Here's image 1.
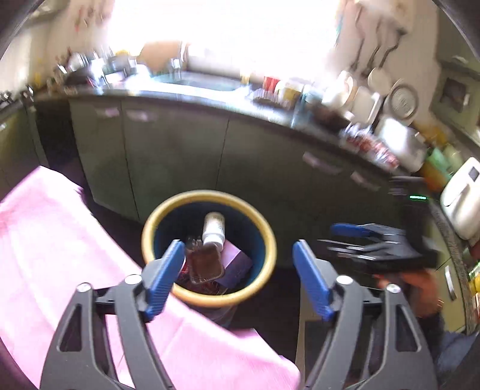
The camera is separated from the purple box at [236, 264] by 33.2 centimeters.
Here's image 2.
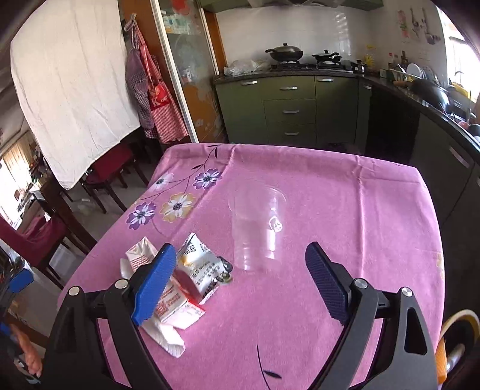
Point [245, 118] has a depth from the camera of 158.7 centimeters.
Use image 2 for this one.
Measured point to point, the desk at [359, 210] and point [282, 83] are 144.4 centimeters apart.
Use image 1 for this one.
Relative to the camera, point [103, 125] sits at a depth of 56.3 centimeters.
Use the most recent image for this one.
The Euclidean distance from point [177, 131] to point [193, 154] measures 87.5 centimeters.
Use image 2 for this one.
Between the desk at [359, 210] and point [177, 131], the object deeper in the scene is point [177, 131].
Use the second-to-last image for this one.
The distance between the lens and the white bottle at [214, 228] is 36.0 centimeters.
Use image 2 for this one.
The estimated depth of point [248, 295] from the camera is 18.8 centimeters.
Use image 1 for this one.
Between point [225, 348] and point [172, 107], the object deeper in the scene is point [172, 107].
